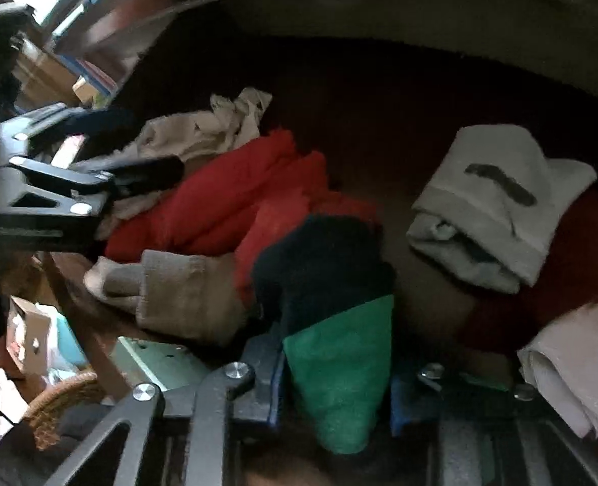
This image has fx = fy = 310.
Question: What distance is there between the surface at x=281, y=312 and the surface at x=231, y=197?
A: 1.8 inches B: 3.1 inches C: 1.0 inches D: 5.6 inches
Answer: B

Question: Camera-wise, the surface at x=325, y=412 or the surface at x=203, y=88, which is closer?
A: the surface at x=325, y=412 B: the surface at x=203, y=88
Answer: A

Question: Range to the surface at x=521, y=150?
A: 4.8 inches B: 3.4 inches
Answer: A

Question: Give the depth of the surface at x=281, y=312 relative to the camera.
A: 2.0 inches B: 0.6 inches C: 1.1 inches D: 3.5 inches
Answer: D

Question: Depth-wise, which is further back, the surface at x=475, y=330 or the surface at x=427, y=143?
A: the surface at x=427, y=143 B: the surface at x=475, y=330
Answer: A

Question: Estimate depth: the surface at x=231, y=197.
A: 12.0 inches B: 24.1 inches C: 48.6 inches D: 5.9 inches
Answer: D

